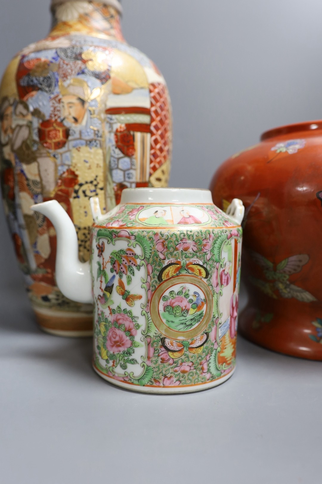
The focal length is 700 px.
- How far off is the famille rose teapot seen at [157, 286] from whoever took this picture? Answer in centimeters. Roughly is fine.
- It's 45 cm away.
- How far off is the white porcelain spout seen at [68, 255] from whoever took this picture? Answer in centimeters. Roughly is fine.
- It's 51 cm away.
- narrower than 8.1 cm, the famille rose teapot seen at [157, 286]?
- nope
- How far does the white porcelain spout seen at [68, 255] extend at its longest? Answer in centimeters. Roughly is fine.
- Best guess, 8 cm.
